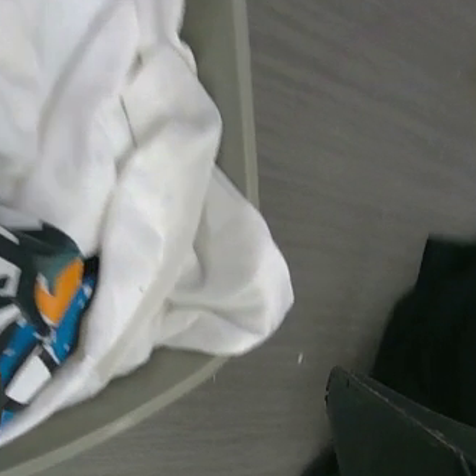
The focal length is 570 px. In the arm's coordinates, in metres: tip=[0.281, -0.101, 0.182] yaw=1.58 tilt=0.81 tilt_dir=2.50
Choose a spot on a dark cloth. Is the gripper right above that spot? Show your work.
Dark cloth: at (468, 346)
Going straight down, the gripper lands at: (37, 298)
Error right in the image ~ 0.376 m
Error up in the image ~ -0.100 m
Image right, in the arm's axes = (cos(yaw), sin(yaw)) = (cos(1.58), sin(1.58)) = (-0.009, 1.000)
Image up, in the arm's axes = (-sin(yaw), cos(yaw)) = (-1.000, -0.009)
Move = error right * image right + error up * image up = 0.376 * (-0.009, 1.000) + (-0.100) * (-1.000, -0.009) = (0.097, 0.377) m
Goal = tip + move = (0.281, -0.101) + (0.097, 0.377) = (0.378, 0.276) m
Distance to move = sqrt(0.097**2 + 0.377**2) = 0.389 m
Lined up (within 0.02 m)? 0.389 >= 0.02, so no
